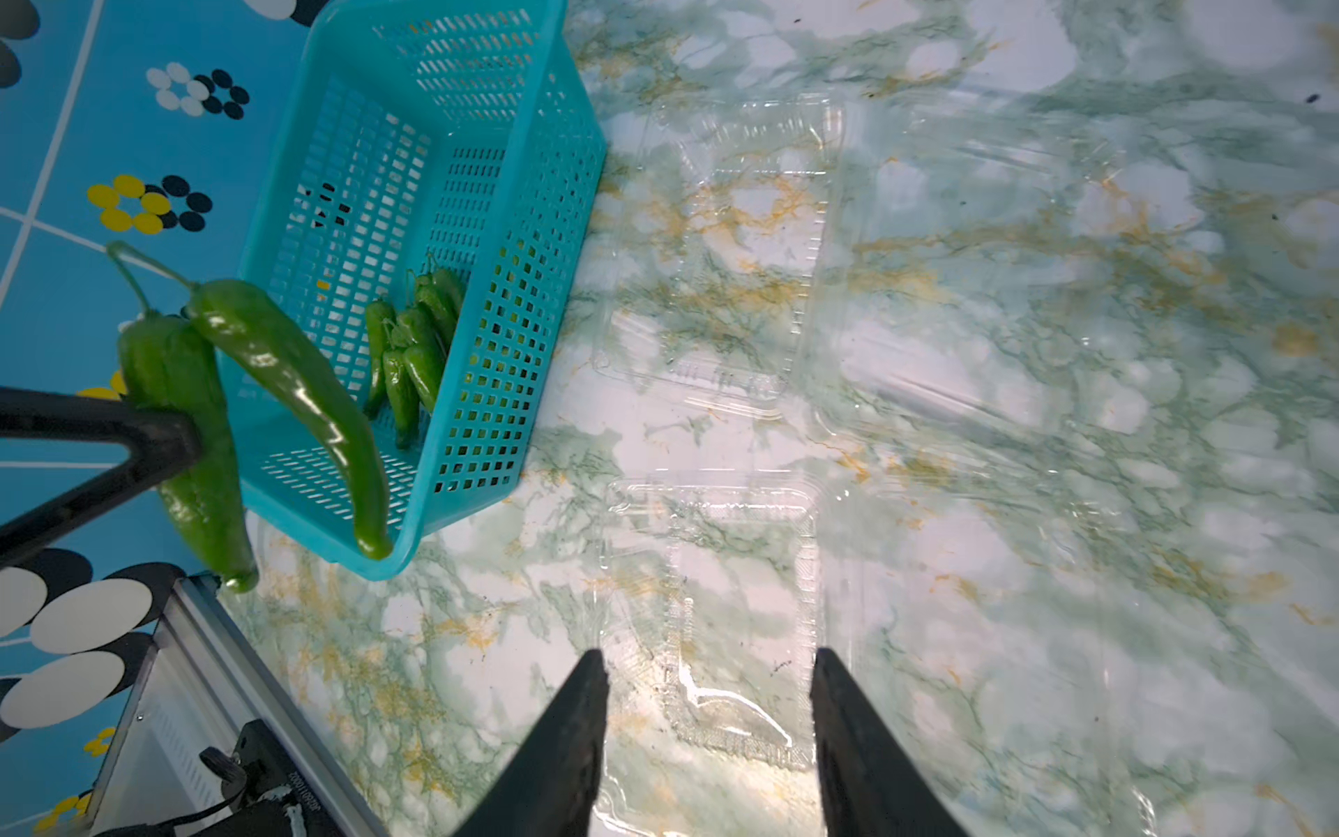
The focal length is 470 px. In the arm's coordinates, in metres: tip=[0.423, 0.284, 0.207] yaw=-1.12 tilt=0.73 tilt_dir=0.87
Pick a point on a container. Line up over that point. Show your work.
Container: pixel (732, 190)
Where the gripper would land: (807, 570)
Gap right in the image: about -0.040 m
Gap up in the image: about 0.237 m
Image right, in the arm's axes = (cos(yaw), sin(yaw)) = (cos(-1.12), sin(-1.12)) = (0.436, -0.900)
Image up, in the arm's axes = (-sin(yaw), cos(yaw)) = (0.900, 0.436)
Move = gap right * image right + gap up * image up = -0.040 * (0.436, -0.900) + 0.237 * (0.900, 0.436) = (0.196, 0.139) m
Goal = tip + move = (0.423, 0.284) + (0.196, 0.139) = (0.619, 0.423) m
Length of the move = sqrt(0.196^2 + 0.139^2) = 0.240 m
Lined up already (within 0.02 m)? 0.240 >= 0.02, so no
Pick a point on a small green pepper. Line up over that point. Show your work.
Small green pepper: pixel (402, 393)
Where the gripper would land: (807, 570)
Gap right in the image: about -0.320 m
Gap up in the image: about 0.119 m
Image right, in the arm's axes = (cos(yaw), sin(yaw)) = (cos(-1.12), sin(-1.12)) = (0.436, -0.900)
Image up, in the arm's axes = (-sin(yaw), cos(yaw)) = (0.900, 0.436)
Move = gap right * image right + gap up * image up = -0.320 * (0.436, -0.900) + 0.119 * (0.900, 0.436) = (-0.032, 0.340) m
Goal = tip + move = (0.423, 0.284) + (-0.032, 0.340) = (0.391, 0.624) m
Length of the move = sqrt((-0.032)^2 + 0.340^2) = 0.342 m
Lined up already (within 0.02 m)? 0.342 >= 0.02, so no
